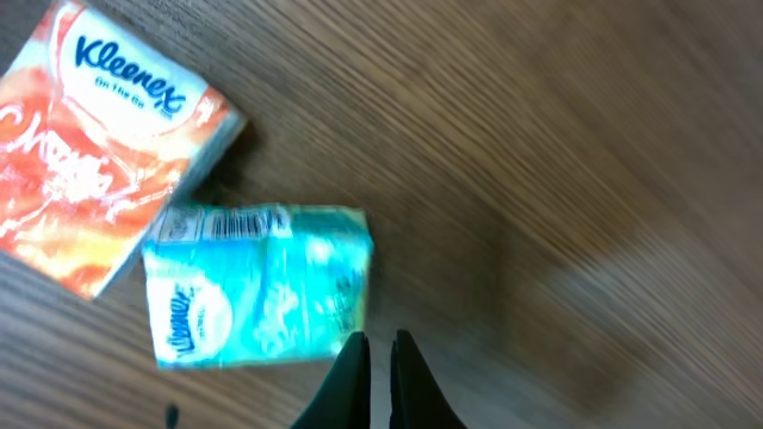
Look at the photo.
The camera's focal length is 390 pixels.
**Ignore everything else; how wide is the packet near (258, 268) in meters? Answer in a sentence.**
A gripper closing on the packet near (258, 268) needs an opening of about 0.067 m.

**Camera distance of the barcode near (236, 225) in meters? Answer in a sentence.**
The barcode near (236, 225) appears at a camera distance of 0.123 m.

